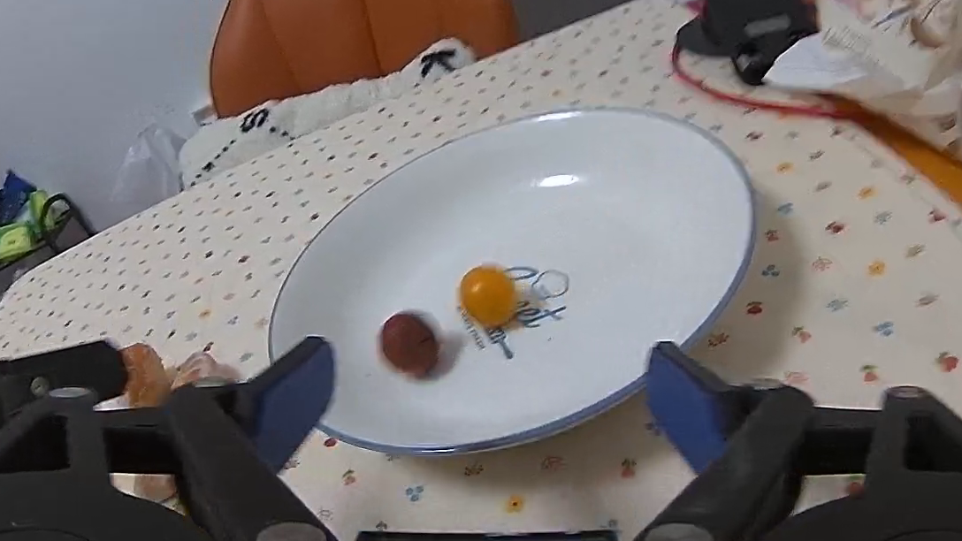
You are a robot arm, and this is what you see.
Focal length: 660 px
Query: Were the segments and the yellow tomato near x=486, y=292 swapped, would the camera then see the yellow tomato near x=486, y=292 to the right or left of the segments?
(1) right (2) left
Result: 2
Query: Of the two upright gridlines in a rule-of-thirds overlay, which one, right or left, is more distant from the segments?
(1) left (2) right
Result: 2
